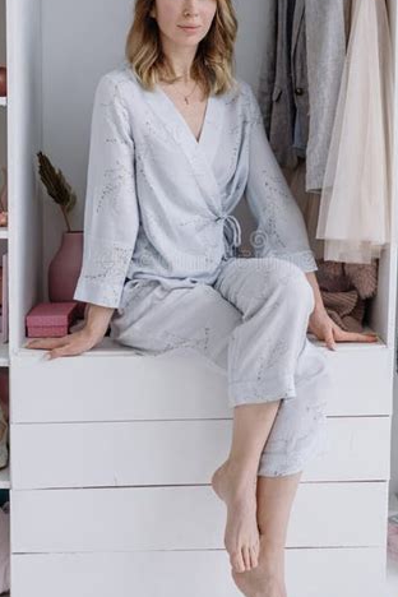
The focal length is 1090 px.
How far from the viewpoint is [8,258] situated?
231 centimetres

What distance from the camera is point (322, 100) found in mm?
2313

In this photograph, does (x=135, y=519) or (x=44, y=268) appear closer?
(x=135, y=519)

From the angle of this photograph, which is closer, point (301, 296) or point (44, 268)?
point (301, 296)

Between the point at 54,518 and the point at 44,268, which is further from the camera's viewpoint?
the point at 44,268

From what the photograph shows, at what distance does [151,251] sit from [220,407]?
372 millimetres

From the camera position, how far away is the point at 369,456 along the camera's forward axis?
7.73ft

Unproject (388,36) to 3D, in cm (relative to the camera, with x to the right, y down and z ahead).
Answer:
(40, -55, 228)

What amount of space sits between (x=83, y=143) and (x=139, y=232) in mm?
434

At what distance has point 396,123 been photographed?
89.0 inches

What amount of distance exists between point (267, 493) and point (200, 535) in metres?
0.26

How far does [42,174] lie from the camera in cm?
257

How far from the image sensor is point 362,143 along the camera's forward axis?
2264 mm

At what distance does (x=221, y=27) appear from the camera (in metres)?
2.42

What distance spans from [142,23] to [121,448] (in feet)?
3.04

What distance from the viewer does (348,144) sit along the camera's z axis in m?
2.26

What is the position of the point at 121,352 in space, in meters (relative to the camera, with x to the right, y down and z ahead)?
(-0.16, 0.11, 2.31)

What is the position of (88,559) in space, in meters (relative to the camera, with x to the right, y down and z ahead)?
(-0.24, 0.56, 2.37)

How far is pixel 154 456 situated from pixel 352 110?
839 millimetres

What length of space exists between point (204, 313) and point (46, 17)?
92 centimetres

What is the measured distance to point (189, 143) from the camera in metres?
2.36
